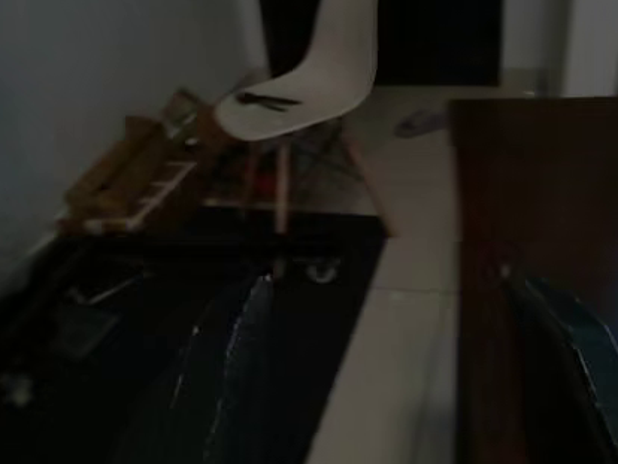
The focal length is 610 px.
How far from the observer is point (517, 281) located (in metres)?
0.104

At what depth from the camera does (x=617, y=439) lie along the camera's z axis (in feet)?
0.228

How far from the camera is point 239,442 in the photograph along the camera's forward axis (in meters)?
0.083

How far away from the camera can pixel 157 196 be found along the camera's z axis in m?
1.524

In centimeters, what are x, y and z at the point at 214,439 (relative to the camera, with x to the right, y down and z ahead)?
(-1.1, 2.5, 7.3)

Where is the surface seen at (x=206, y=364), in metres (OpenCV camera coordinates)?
(-0.014, 0.018, 0.082)

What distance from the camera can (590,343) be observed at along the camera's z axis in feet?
0.267

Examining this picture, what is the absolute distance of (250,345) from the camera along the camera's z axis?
0.092m

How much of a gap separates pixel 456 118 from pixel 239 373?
0.589 metres

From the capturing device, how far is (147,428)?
0.247 ft

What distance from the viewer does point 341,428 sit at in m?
1.047

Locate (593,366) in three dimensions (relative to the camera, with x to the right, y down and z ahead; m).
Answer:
(0.037, 0.018, 0.078)

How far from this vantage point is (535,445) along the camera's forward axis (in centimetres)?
9.2
